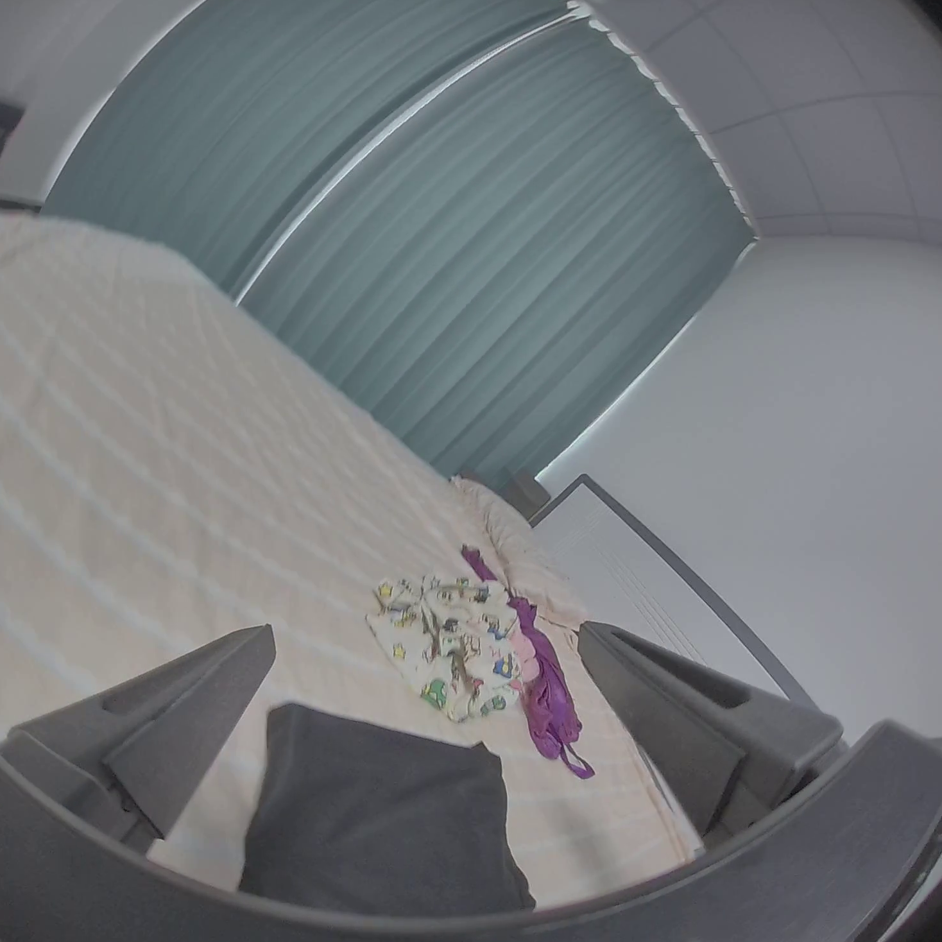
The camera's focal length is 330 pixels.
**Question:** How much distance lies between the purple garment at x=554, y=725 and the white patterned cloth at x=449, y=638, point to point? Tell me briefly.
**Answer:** Roughly 0.297 metres in a straight line.

